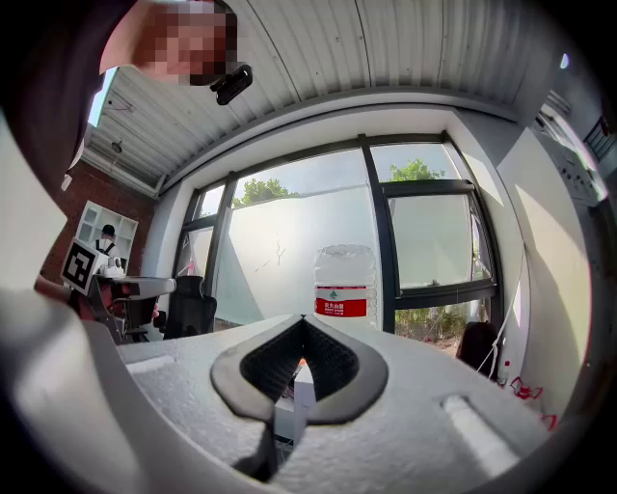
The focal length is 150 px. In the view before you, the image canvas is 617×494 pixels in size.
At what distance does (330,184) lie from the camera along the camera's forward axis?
124.8 centimetres

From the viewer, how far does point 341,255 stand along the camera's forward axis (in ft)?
1.585

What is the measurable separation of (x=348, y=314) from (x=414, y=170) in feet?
4.433

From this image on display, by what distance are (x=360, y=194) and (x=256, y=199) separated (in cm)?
104.1

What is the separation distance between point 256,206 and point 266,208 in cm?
13.4

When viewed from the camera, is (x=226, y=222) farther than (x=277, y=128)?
Yes

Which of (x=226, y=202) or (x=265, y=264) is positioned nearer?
(x=265, y=264)

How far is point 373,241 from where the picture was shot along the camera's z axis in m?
1.006

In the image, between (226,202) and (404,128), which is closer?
(404,128)

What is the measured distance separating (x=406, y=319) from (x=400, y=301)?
0.171 meters

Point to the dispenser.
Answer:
(301, 386)

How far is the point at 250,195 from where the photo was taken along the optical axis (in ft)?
5.078

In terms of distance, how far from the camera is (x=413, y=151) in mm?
1084

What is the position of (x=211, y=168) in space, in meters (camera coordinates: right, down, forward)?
(-1.222, -0.988, 1.582)

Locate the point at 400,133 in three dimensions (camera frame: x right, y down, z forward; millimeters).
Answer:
(954, -1115, 1107)

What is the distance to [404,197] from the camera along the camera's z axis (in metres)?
0.982

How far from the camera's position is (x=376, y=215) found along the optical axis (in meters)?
0.985

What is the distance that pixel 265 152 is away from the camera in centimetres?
144.6
